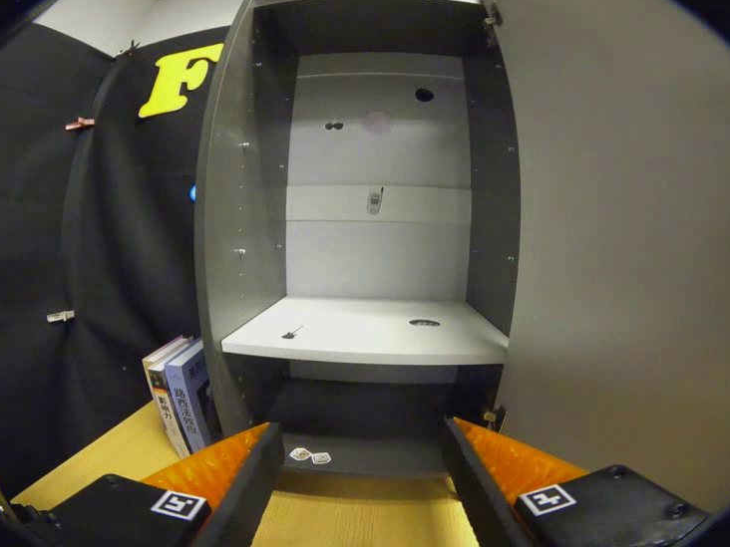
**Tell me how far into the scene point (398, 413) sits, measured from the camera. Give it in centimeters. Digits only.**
49.5

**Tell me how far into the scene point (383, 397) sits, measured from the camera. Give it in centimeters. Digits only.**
54.9

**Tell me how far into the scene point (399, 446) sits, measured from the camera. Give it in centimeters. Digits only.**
40.4

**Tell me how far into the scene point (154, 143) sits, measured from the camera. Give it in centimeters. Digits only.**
71.7

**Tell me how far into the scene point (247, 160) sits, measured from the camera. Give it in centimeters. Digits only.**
40.7

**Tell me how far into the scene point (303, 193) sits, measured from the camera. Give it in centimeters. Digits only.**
58.2

